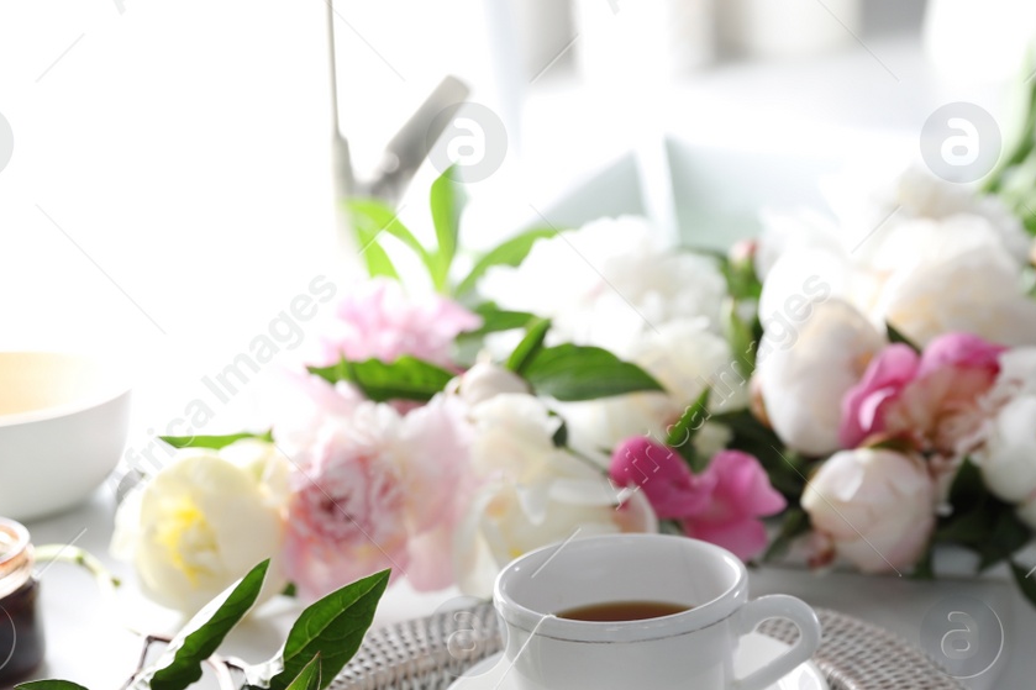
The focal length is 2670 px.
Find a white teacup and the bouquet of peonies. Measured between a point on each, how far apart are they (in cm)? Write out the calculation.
White teacup: pixel (635, 657), depth: about 98.4 cm
Bouquet of peonies: pixel (856, 374), depth: about 121.5 cm
Gap across the image: about 14.1 cm
Depth gap = 121.5 - 98.4 = 23.1 cm
Distance = sqrt(gap across the image^2 + depth gap^2) = sqrt(14.1^2 + 23.1^2) = 27.1 cm
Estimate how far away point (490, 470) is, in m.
1.17
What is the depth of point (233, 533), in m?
1.14
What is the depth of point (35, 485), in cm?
131.1
